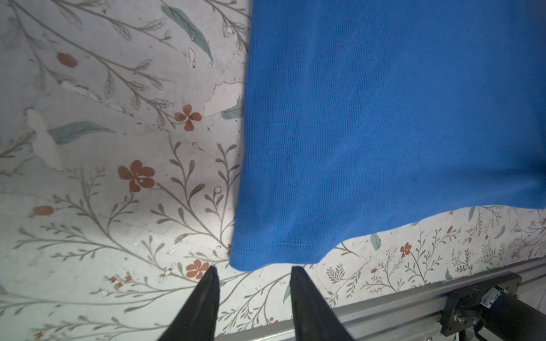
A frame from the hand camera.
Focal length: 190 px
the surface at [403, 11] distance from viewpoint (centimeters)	14.6
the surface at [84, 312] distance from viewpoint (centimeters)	12.7
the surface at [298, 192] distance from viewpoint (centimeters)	14.8
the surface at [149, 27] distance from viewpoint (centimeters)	10.7
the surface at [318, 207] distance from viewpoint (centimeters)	15.9
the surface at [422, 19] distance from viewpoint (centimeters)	15.3
